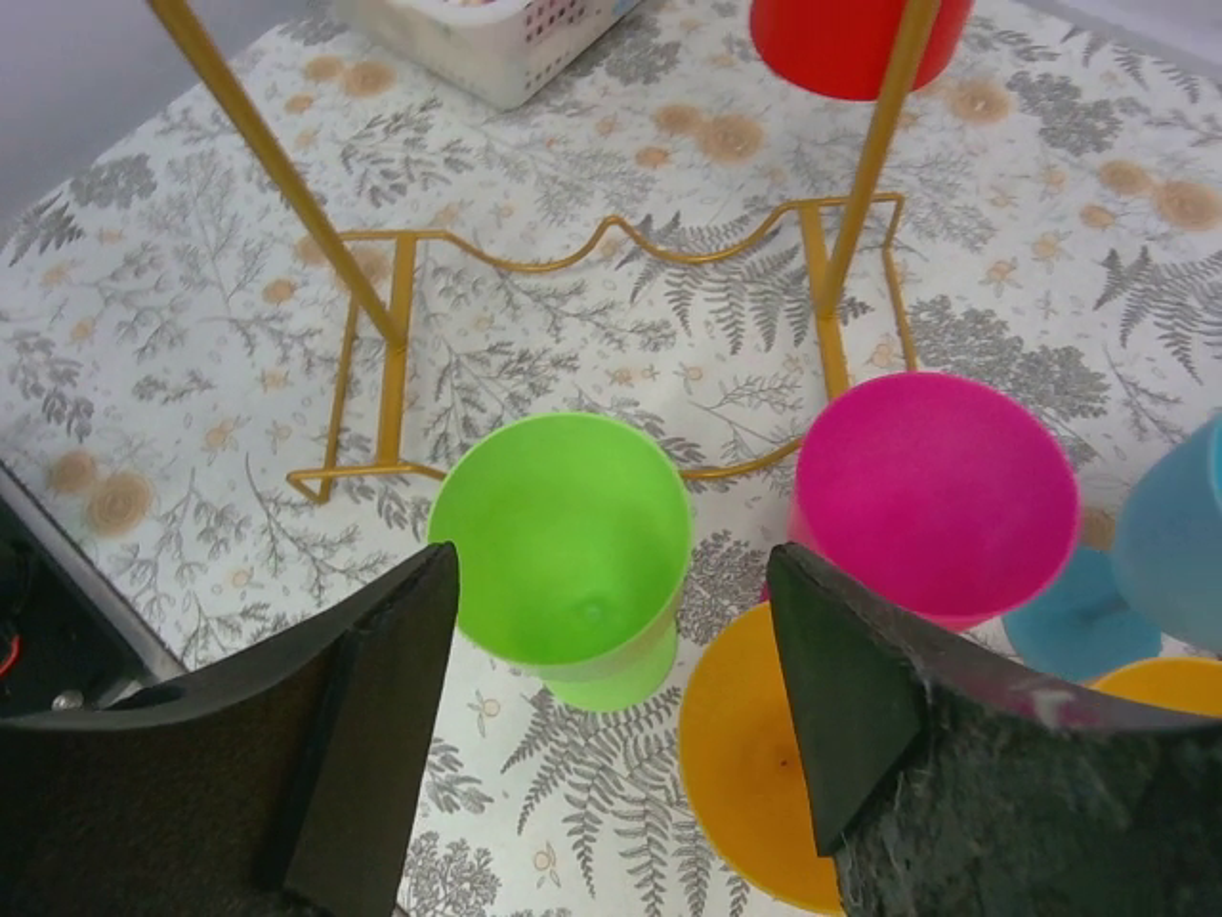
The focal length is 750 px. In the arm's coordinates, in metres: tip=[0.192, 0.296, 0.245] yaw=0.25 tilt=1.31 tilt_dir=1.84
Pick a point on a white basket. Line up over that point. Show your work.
White basket: pixel (499, 48)
Spot straight below the gripper: (641, 646)
Offset right in the picture: about -0.087 m
Offset up in the picture: about 0.382 m
Picture right, in the arm's axes = (cos(yaw), sin(yaw)) = (cos(0.25), sin(0.25)) = (0.969, 0.247)
Picture up, in the arm's axes = (-sin(yaw), cos(yaw)) = (-0.247, 0.969)
Move = offset right * picture right + offset up * picture up = -0.087 * (0.969, 0.247) + 0.382 * (-0.247, 0.969) = (-0.179, 0.349) m
New position = tip + move = (0.192, 0.296) + (-0.179, 0.349) = (0.013, 0.645) m
Distance to move = sqrt((-0.179)^2 + 0.349^2) = 0.392 m
Lined up to begin with (within 0.02 m)? 0.392 >= 0.02, so no
